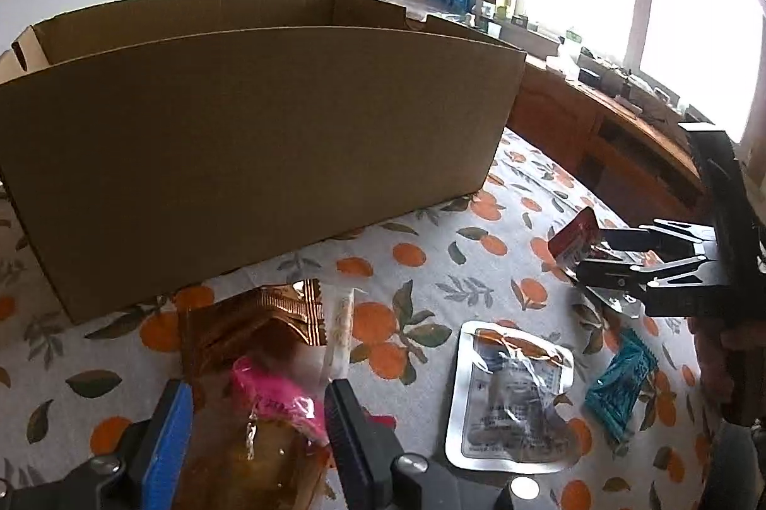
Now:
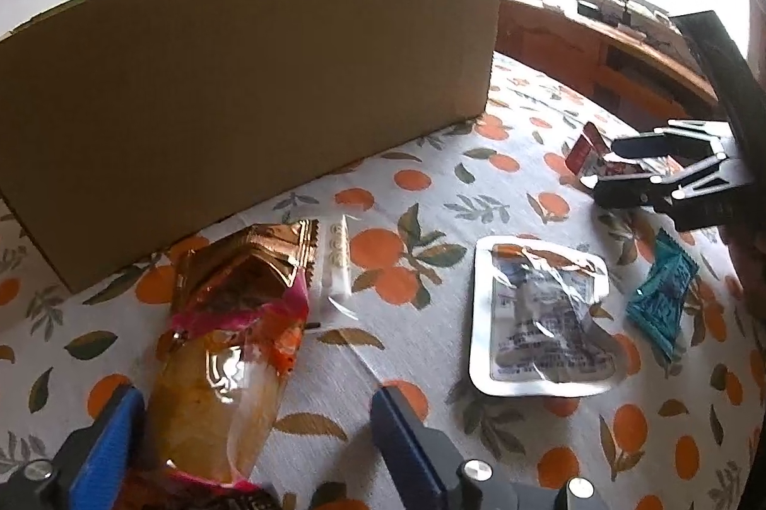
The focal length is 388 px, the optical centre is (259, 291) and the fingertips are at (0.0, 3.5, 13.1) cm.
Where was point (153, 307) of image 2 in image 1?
[159, 355]
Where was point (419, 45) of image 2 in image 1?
[438, 128]
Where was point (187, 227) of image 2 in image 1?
[196, 277]
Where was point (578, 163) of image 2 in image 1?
[561, 249]
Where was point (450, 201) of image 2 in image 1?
[442, 281]
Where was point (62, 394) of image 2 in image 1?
[63, 429]
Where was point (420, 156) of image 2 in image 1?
[418, 229]
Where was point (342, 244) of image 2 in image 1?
[347, 321]
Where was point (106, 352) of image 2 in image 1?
[111, 393]
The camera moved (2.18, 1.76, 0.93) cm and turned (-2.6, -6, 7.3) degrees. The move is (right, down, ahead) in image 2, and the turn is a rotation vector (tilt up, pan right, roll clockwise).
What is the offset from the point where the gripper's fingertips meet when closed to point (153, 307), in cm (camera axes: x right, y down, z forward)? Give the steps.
In image 1: (159, 355)
Lens distortion: small
Without the rotation = (159, 355) rotated by (2.6, 6, -7.3) degrees = (209, 345)
Shift in x = 209 - 153 = 56 px
Pixels from centre = 209 - 259 = -50 px
Depth = (focal length · move right - pixels from centre · move ahead) / shift = (388 · 2.18 - (-50) · 0.93) / 56 = (845.84 - (-46.5)) / 56 = 892.34 / 56 = 15.9 cm
Right of the camera = (x - centre x) · depth / focal length = (153 - 259) · 15.9 / 388 = -4.3 cm
Down from the camera = (y - centre y) · depth / focal length = (307 - 291) · 15.9 / 388 = 0.7 cm
Offset = (right, down, depth) - fingertips = (-4.3, 0.7, 15.9) - (0.0, 3.5, 13.1) = (-4.3, -2.8, 2.8) cm
Is that point where the fingertips would close? no
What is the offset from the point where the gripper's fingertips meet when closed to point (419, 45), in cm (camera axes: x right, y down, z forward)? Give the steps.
In image 1: (438, 128)
Lens distortion: too large to triangulate
Estimated depth ≈ 16.5 cm
Right of the camera ≈ 8.6 cm
Down from the camera ≈ -13.2 cm
Offset = (right, down, depth) - fingertips = (8.6, -13.2, 16.5) - (0.0, 3.5, 13.1) = (8.6, -16.7, 3.4) cm
Is that point where the fingertips would close? no
